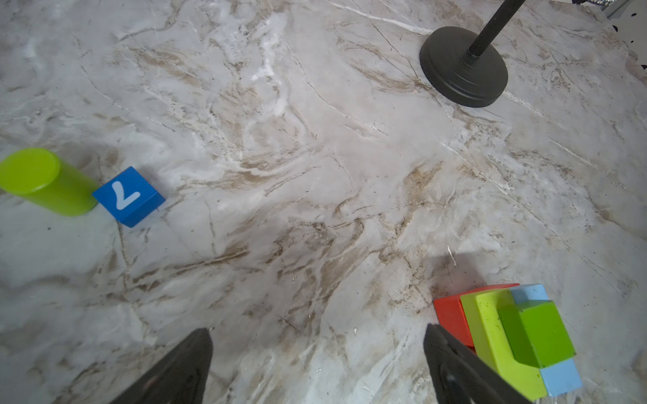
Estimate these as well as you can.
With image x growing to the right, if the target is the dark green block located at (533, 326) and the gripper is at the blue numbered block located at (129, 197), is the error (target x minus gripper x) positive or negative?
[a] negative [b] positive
b
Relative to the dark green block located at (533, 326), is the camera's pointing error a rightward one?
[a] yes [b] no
b
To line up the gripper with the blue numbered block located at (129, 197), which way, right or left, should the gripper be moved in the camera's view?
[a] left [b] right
a
